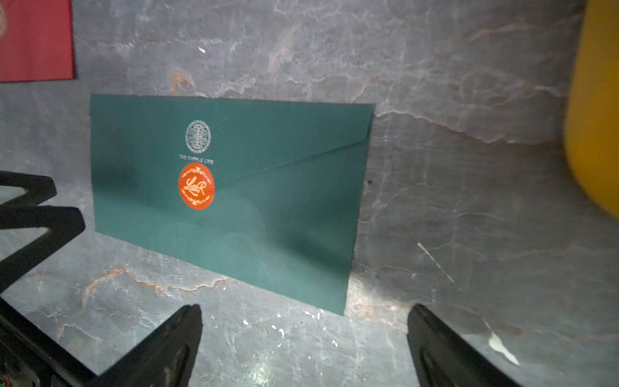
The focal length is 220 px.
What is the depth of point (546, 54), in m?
0.089
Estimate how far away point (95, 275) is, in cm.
20.0
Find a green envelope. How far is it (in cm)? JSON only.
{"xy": [280, 156], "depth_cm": 13.0}
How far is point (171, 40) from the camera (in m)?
0.147
